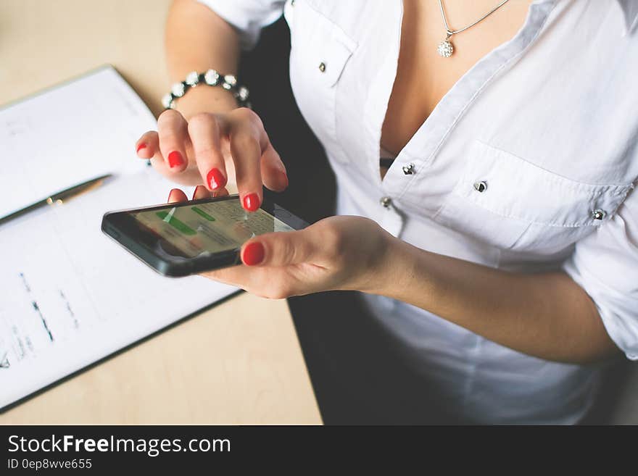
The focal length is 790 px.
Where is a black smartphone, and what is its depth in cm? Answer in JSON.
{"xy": [194, 232], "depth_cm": 43.1}
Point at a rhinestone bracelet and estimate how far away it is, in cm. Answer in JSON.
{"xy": [210, 82], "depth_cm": 59.9}
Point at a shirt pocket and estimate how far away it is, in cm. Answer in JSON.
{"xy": [524, 203], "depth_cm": 50.6}
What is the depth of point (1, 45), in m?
0.65
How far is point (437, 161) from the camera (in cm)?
51.1
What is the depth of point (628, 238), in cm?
50.5
